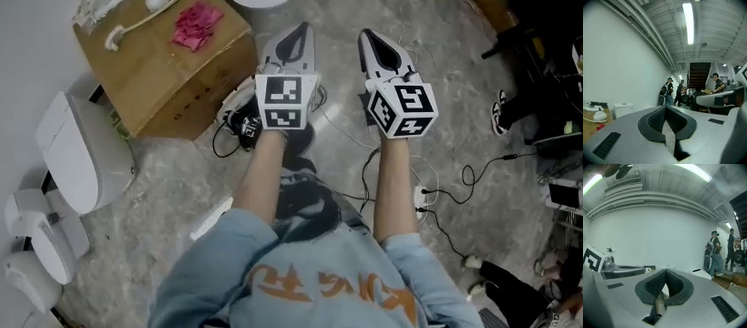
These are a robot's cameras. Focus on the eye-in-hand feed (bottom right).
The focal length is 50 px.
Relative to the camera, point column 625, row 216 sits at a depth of 1145 millimeters.
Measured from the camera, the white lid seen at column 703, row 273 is 936 millimeters away.
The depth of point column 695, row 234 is 1480 millimeters.
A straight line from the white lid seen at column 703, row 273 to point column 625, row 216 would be 2796 millimeters long.
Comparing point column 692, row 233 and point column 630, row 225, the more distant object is point column 692, row 233.
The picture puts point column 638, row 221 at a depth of 1209 millimeters.
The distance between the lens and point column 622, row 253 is 1069 millimeters.
